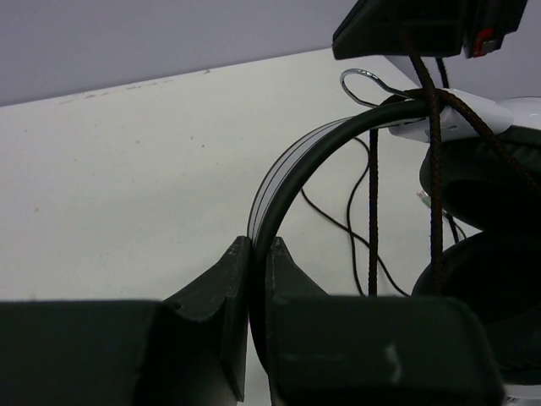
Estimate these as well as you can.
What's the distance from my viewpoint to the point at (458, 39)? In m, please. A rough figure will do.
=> 0.19 metres from the camera.
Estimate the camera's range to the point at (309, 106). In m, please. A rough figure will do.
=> About 0.67 metres.
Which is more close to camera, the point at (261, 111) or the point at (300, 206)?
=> The point at (300, 206) is closest.
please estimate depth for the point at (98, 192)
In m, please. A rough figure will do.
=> That's 0.48 metres.
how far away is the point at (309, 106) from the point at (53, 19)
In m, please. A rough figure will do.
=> It's about 0.45 metres.
